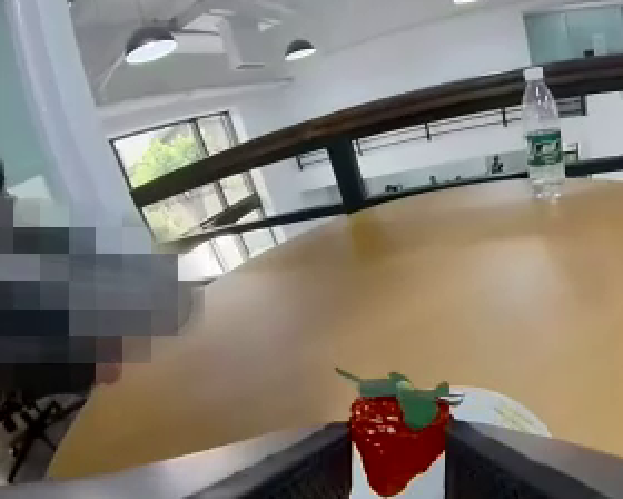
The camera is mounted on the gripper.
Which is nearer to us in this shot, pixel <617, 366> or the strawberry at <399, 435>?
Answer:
The strawberry at <399, 435>
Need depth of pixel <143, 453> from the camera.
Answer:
Approximately 0.322 m
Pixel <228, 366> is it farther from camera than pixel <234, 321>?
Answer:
No
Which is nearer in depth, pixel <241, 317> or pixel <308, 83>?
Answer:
Pixel <241, 317>
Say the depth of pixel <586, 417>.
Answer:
Approximately 0.168 m
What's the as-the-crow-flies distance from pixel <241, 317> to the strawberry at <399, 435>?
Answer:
Approximately 0.441 m
